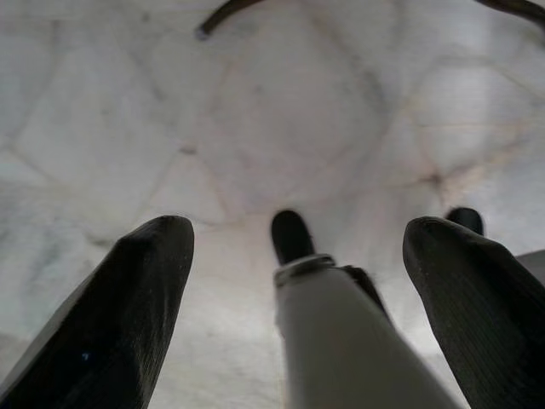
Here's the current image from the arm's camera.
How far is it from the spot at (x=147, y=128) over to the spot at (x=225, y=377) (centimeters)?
~52.0cm
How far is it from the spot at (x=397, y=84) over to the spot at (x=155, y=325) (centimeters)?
~66.9cm
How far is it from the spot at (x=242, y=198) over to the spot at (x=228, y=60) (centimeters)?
~26.9cm
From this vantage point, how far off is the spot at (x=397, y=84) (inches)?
Somewhere near 25.2in.
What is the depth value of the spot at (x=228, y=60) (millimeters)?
The camera is 670mm from the spot at (x=228, y=60).
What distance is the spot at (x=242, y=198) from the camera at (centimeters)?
Roughly 67.0cm.
